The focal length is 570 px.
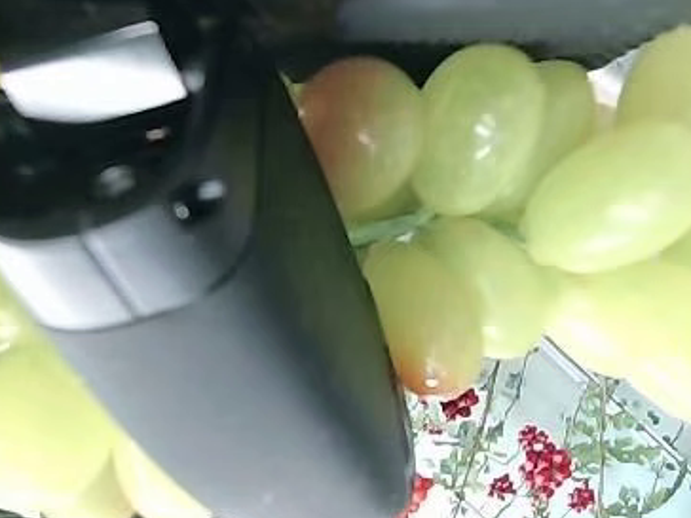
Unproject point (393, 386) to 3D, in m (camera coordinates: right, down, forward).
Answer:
(0.007, 0.018, 0.083)

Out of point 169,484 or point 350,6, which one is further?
point 169,484

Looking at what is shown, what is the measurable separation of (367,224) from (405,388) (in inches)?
1.03

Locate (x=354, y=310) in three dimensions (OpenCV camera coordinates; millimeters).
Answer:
(1, 6, 73)

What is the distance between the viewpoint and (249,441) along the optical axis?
0.070m

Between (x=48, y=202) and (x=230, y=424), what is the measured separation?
0.031 metres

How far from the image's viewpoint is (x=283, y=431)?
0.070 meters

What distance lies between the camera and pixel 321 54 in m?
0.078

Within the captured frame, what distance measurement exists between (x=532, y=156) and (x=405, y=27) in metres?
0.035

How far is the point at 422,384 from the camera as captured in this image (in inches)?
3.45

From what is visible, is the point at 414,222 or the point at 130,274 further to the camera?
the point at 414,222

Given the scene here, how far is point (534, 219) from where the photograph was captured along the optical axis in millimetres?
92

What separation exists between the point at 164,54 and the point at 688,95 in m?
0.077

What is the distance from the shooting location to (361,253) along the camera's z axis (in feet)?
0.293

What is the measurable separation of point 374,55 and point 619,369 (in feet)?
0.213

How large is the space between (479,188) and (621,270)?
0.089 feet

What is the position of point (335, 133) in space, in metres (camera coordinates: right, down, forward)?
(-0.002, -0.018, 0.082)

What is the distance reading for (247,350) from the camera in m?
0.062

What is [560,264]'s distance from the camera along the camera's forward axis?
0.091 meters

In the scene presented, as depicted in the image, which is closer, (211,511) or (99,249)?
(99,249)

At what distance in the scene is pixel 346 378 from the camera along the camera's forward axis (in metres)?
0.072
